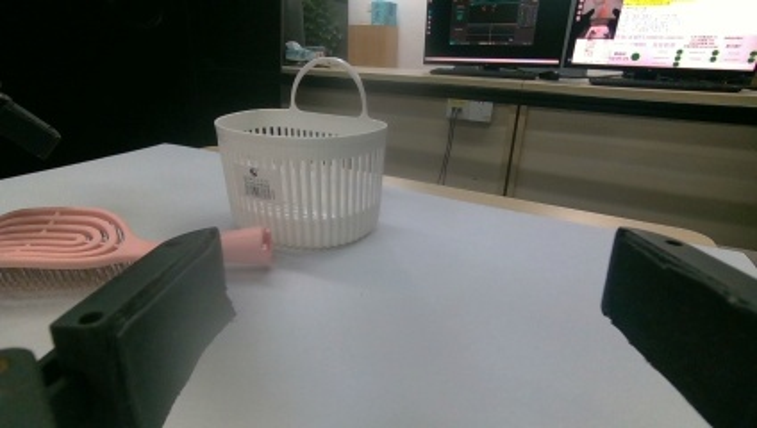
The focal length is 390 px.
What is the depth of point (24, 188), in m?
0.47
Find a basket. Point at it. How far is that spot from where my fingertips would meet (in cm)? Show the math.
Where the fingertips would meet: at (408, 235), depth ≈ 11.2 cm
Basket: at (300, 156), depth ≈ 29.9 cm
Forward = object depth - fingertip depth = 29.9 - 11.2 = 18.7 cm
Right of the fingertips ≈ -6.8 cm
Down from the fingertips ≈ -5.1 cm
Straight-line distance = √(forward² + right² + down²) = √(18.7² + (-6.8)² + (-5.1)²) = 20.5 cm
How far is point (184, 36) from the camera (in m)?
1.26
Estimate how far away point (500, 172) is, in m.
1.53
